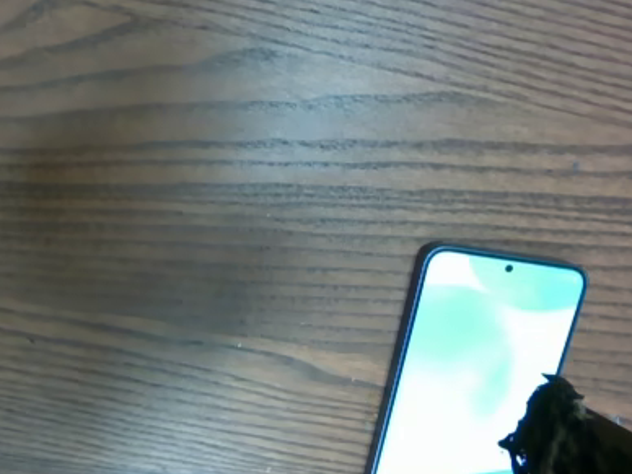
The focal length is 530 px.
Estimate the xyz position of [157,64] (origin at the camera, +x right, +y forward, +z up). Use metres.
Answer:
(-0.061, 0.197, 0.067)

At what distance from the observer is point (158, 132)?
7.99 inches

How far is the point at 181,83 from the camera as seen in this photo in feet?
0.66

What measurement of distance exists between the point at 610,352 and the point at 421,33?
6.88 inches

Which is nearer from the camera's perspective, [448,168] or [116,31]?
[116,31]

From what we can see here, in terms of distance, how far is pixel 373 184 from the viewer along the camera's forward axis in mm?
228

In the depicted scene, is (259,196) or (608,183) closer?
(259,196)

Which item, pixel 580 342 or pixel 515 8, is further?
pixel 580 342

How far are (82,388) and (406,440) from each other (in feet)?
0.49

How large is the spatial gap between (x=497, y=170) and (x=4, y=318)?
0.22 meters

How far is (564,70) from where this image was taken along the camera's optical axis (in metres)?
0.23

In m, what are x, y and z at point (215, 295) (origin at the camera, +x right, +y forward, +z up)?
(-0.043, 0.222, -0.025)

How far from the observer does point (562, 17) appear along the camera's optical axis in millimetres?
230

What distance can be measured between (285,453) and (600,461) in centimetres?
18.7

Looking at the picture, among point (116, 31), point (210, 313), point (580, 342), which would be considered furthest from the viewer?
point (580, 342)

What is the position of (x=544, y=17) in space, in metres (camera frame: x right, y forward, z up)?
(0.091, 0.229, 0.089)

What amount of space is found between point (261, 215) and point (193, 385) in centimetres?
8.1

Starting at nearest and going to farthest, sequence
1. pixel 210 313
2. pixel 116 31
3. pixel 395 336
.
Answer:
pixel 116 31 < pixel 210 313 < pixel 395 336

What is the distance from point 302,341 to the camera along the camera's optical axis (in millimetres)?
236

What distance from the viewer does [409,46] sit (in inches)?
8.60

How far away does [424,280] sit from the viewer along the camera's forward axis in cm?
23.4

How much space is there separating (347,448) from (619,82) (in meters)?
0.20

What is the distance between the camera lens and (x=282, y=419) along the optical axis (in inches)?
9.54
